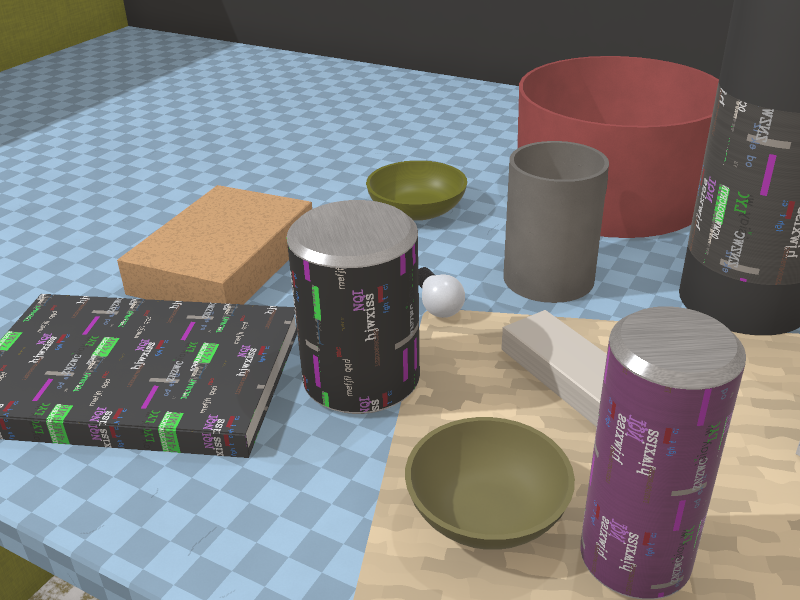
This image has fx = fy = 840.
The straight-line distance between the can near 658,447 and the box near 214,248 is 37.9 centimeters.
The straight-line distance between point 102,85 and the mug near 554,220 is 67.9 centimeters.
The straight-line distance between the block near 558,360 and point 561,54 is 53.1 centimeters.
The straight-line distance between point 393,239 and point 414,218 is 23.6 centimeters.
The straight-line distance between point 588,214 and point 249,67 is 63.2 centimeters.
